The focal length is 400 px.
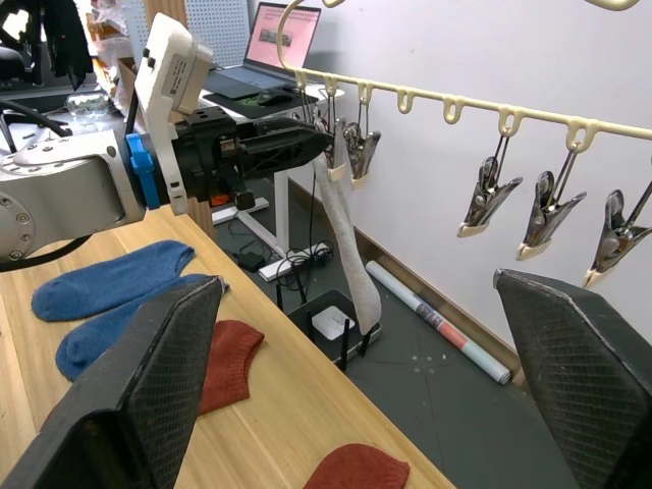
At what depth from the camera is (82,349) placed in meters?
0.395

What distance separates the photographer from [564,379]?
0.075m

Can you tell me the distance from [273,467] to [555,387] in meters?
0.302

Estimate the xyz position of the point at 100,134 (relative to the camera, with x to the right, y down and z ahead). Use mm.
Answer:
(-136, -65, 241)

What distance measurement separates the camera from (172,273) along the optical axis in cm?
48.5

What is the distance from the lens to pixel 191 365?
80mm

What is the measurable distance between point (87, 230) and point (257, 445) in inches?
8.82

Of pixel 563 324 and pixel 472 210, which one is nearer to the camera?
pixel 563 324

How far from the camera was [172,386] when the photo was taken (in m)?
0.071

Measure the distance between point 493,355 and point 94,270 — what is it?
3.591 ft

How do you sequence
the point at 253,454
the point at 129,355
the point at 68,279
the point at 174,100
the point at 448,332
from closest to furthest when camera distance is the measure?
1. the point at 129,355
2. the point at 174,100
3. the point at 253,454
4. the point at 68,279
5. the point at 448,332

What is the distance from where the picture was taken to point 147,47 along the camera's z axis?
22.6cm

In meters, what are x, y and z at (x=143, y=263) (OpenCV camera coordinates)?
(-0.228, 0.027, 0.499)

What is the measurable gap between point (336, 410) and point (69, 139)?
0.983 ft

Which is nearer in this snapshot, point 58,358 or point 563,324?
point 563,324

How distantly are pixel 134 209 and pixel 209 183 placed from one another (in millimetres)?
49

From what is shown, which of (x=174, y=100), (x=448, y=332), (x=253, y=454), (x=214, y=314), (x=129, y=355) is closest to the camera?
(x=129, y=355)

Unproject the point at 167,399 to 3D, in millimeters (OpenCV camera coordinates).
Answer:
(-28, 28, 70)

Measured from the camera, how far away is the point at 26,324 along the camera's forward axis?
44.7 centimetres

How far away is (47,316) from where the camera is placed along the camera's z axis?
441 millimetres

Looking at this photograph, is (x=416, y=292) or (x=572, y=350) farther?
(x=416, y=292)

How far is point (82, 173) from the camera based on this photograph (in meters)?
0.220

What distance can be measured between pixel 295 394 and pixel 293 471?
6.9cm
